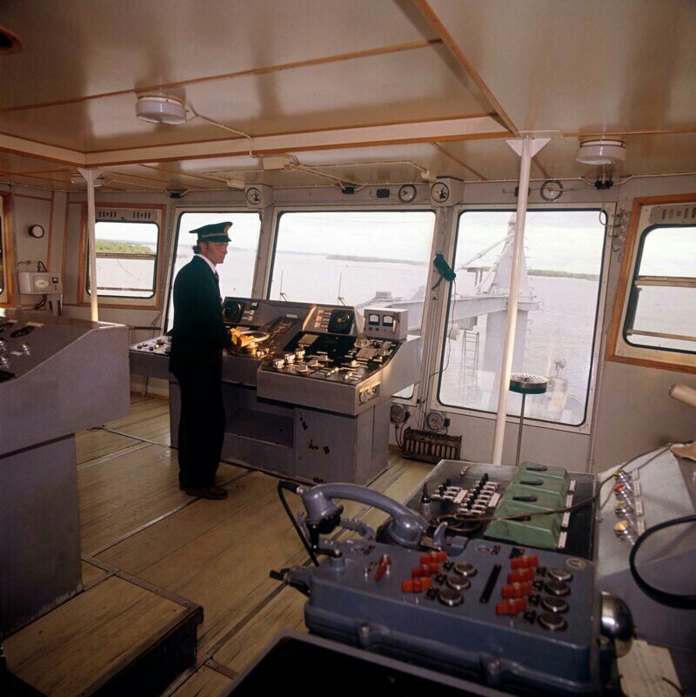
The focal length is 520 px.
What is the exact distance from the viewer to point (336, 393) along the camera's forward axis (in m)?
3.39

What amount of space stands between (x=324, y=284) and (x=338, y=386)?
83.9 inches

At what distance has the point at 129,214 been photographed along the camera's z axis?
625cm

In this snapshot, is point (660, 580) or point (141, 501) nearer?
point (660, 580)

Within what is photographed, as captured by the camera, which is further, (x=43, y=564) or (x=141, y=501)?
(x=141, y=501)

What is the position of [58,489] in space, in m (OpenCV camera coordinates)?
(-1.26, 0.62, 2.26)

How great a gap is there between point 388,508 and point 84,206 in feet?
21.2

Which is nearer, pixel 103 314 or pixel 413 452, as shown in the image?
pixel 413 452

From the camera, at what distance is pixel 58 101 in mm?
2814

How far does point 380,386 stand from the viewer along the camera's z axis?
3.70 metres

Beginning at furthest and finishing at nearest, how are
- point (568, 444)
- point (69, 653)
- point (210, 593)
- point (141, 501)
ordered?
point (568, 444) > point (141, 501) > point (210, 593) > point (69, 653)

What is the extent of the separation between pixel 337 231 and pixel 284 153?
173 centimetres

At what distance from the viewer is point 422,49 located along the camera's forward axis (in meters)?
1.91

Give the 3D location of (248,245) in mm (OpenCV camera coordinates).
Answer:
(-1103, -1136, 5730)

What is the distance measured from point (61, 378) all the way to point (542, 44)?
2.12 m

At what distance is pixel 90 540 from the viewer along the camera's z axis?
297 centimetres

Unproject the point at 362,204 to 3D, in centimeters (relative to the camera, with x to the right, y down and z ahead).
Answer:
(14, -138, 495)

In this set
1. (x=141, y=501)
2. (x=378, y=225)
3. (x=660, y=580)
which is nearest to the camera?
(x=660, y=580)

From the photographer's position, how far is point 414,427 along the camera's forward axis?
187 inches

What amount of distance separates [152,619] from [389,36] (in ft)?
8.39

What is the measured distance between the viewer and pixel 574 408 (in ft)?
13.7

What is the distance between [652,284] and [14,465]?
412cm

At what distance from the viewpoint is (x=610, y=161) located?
2.99 meters
